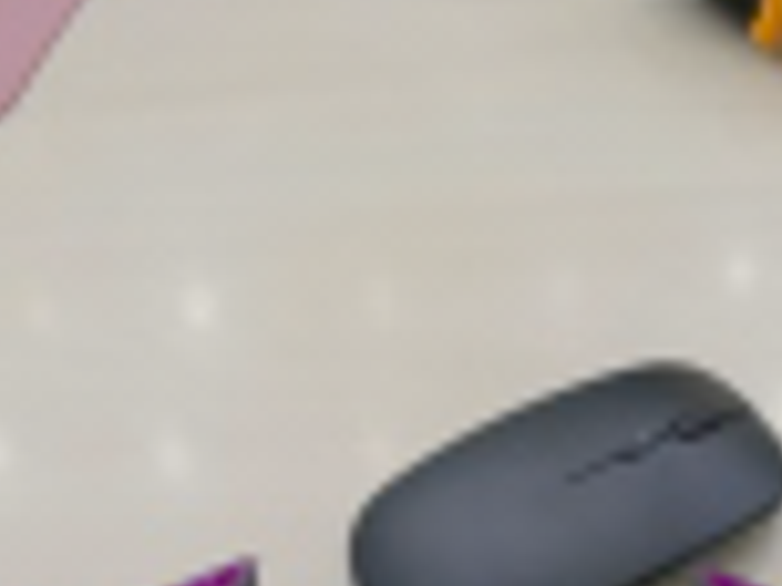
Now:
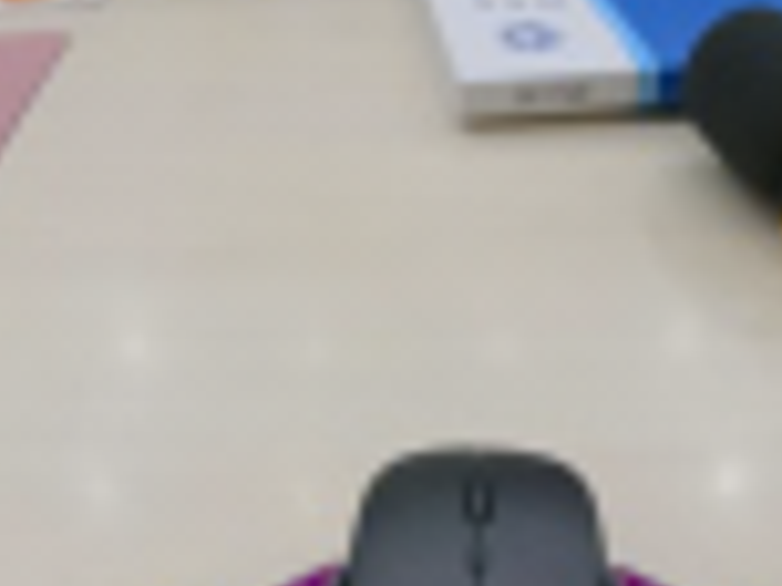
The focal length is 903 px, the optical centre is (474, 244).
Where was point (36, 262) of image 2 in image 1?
[95, 104]
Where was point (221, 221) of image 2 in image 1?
[256, 61]
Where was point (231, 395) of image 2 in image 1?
[263, 178]
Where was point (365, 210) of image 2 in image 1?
[380, 44]
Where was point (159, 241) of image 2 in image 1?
[202, 79]
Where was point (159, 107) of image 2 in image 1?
out of view
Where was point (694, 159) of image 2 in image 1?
out of view
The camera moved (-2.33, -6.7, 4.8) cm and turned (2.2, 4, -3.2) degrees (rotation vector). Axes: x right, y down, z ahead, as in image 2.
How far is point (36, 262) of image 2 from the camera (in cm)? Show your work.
Same point in image 1: (95, 104)
Lens distortion: too large to triangulate
Estimated depth ≈ 32.9 cm
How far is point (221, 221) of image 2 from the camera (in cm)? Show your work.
Same point in image 1: (256, 61)
Lens distortion: too large to triangulate
Estimated depth ≈ 35.6 cm
